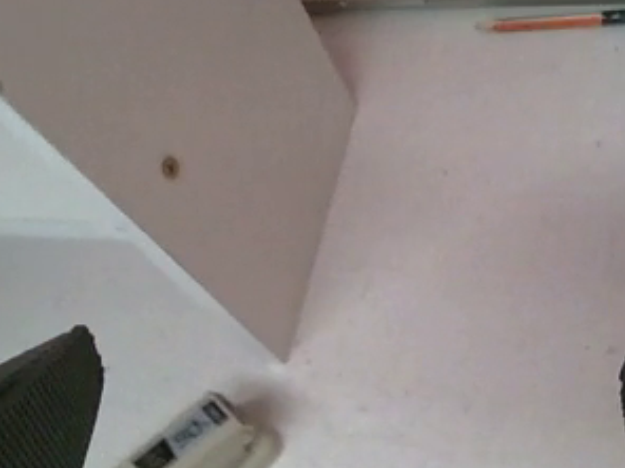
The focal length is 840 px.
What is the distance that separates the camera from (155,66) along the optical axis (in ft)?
0.968

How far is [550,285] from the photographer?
1.134 feet

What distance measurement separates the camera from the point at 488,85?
416mm

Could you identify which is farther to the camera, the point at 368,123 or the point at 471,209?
the point at 368,123

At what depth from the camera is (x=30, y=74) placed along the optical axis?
24.5cm

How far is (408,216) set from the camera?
394 mm

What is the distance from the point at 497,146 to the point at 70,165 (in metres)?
0.211

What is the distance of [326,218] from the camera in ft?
1.353

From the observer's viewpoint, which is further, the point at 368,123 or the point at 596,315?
the point at 368,123

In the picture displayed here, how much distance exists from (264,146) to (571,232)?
13.7 cm

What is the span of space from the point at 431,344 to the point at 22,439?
25.3cm

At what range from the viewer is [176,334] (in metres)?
0.413

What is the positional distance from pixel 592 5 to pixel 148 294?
26.7 cm

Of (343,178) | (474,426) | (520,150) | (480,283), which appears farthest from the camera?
(343,178)

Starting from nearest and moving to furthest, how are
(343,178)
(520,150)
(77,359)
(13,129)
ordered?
(77,359)
(13,129)
(520,150)
(343,178)

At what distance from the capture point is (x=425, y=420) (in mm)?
338

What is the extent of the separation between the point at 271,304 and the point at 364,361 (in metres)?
0.048

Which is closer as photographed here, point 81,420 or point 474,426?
point 81,420

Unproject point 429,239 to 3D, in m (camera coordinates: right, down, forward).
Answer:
(0.054, 0.003, 0.382)

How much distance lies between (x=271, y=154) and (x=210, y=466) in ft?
0.435

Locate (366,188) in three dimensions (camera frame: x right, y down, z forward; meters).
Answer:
(0.027, -0.022, 0.413)

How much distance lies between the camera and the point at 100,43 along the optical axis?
270 mm

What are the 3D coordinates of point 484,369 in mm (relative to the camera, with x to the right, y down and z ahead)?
(71, 56, 338)
